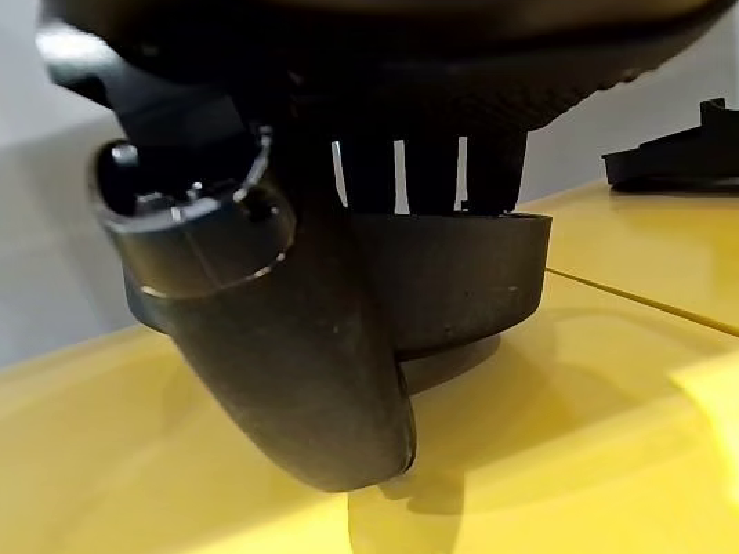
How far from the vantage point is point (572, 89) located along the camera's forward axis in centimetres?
6.2

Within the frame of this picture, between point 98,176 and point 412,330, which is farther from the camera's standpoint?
point 412,330

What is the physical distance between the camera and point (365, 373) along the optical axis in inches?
2.72

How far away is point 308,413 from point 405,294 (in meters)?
0.031

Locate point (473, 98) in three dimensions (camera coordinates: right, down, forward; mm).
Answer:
(16, -27, 63)

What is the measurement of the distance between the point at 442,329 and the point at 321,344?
0.038 metres

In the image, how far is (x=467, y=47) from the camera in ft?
0.172

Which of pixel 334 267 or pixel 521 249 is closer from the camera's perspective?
pixel 334 267

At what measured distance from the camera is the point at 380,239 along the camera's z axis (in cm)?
8.3

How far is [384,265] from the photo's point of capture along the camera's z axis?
8.3cm

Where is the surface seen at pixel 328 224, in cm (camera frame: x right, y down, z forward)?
(-0.6, -0.7, 6.0)

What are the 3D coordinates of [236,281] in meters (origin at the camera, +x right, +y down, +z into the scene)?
(-0.017, 0.001, 0.054)

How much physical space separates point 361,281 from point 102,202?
3.5 centimetres

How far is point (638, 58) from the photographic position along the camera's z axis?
5.5cm

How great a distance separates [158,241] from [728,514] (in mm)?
121

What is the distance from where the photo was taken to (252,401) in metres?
0.066

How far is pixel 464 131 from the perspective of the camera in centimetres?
8.1

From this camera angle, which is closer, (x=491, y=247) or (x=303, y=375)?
(x=303, y=375)

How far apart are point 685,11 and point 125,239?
0.239 feet

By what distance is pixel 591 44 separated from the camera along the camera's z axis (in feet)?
0.173

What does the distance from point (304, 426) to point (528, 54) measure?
0.210 feet
